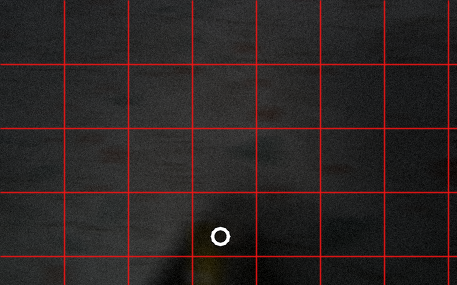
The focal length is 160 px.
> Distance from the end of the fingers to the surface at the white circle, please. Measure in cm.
Roughly 0.7 centimeters.
